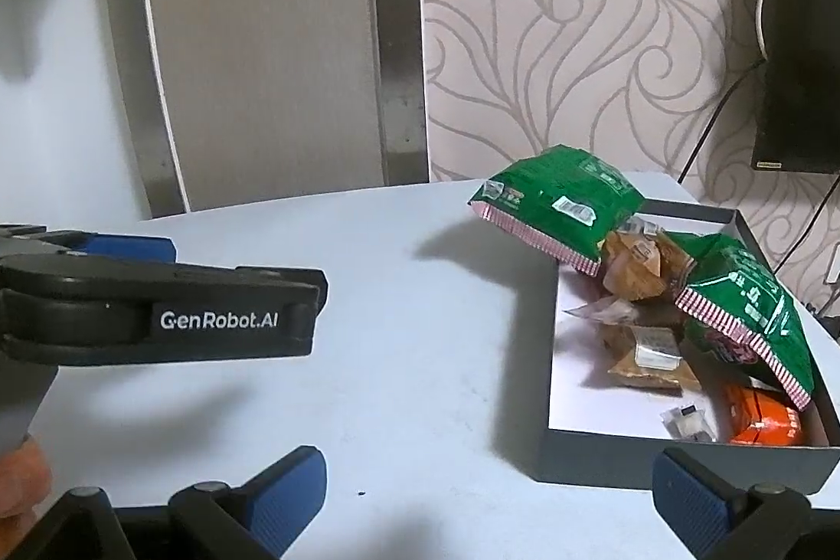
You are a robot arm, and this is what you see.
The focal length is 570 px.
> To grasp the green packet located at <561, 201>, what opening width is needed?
9.0cm.
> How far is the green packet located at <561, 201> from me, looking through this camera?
39.8cm.
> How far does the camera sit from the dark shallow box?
27.5cm.
